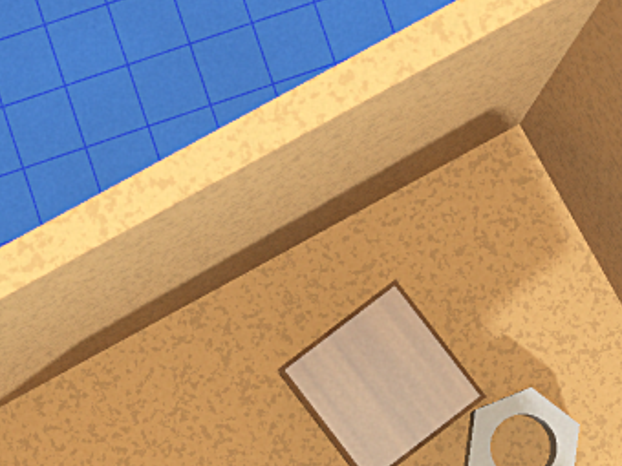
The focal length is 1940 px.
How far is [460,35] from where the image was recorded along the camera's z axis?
1.078 feet

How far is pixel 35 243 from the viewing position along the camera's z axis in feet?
1.064

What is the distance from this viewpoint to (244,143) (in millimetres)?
326

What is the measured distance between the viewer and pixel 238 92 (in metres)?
0.500

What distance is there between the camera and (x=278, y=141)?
0.326 meters

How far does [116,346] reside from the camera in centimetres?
48.9

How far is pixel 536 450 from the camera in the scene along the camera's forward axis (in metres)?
0.487

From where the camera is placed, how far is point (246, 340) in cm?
49.0

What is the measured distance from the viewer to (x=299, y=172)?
0.368 m
